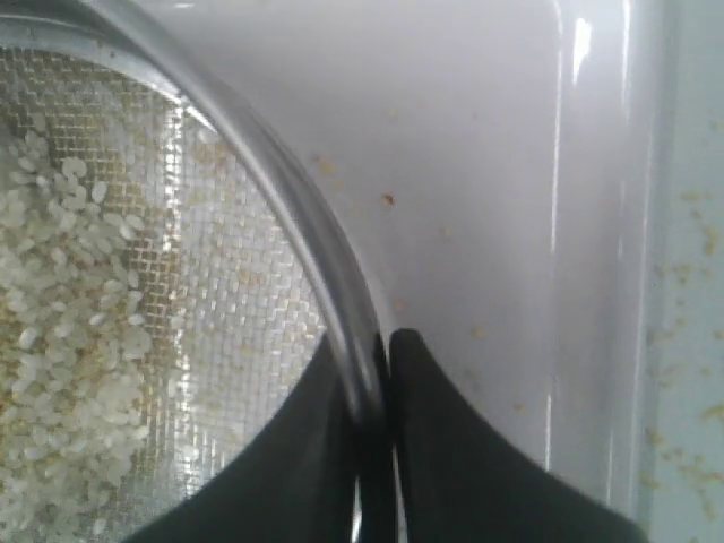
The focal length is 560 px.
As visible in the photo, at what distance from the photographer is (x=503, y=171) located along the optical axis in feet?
0.409

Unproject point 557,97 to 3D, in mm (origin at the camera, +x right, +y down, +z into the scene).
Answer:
(43, -32, 122)

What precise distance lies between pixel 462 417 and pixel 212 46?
0.101 m

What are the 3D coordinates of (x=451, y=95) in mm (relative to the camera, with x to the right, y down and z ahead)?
(20, -34, 125)

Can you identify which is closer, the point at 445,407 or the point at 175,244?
the point at 445,407

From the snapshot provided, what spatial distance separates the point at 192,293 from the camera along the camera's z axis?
0.426 ft

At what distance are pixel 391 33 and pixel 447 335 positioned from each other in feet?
0.229

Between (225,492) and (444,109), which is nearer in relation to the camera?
(225,492)

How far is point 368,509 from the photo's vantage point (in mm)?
90

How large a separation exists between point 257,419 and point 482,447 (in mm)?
71

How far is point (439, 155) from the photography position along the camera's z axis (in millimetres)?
126

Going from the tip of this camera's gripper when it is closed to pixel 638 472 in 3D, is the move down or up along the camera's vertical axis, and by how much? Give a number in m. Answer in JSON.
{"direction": "down", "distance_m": 0.020}

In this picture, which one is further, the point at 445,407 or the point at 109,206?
the point at 109,206

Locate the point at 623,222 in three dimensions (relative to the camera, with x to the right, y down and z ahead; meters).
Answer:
(0.057, -0.005, 0.121)

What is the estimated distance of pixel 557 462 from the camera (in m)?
0.129

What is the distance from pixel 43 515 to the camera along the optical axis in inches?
5.39

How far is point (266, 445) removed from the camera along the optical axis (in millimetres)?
80

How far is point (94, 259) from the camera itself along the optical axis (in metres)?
0.131

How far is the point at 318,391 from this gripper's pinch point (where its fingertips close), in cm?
3.1

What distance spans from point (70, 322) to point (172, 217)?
0.116 ft

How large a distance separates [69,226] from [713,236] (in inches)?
5.71

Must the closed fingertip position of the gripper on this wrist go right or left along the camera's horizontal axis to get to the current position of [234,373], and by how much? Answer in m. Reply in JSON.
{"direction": "left", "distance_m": 0.029}

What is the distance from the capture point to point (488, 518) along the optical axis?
2.44 inches

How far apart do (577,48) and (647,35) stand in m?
0.015

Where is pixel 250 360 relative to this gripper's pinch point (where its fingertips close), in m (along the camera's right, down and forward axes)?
(-0.025, -0.006, 0.009)
